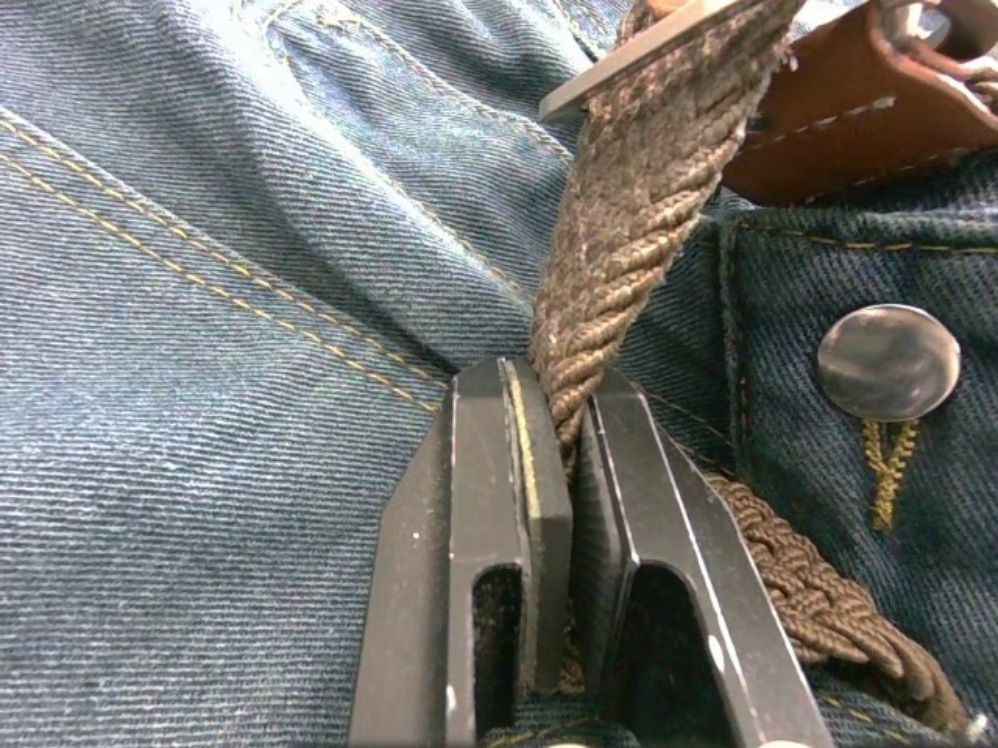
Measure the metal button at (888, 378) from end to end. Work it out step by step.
Physical span ≈ 1.5 cm
Endpoints: (888, 304), (888, 421)
Apparent span = 421 - 304 = 117 px
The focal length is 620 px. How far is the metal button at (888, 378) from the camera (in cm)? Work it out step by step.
Distance from the camera = focal length · physical span / apparent span = 620 · 1.5 / 117 = 7.9 cm
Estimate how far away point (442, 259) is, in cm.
10.8
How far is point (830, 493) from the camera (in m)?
0.086
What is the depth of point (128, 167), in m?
0.107
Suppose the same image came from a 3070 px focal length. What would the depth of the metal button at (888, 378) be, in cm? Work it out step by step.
Distance from the camera = focal length · physical span / apparent span = 3070 · 1.5 / 117 = 39.4 cm
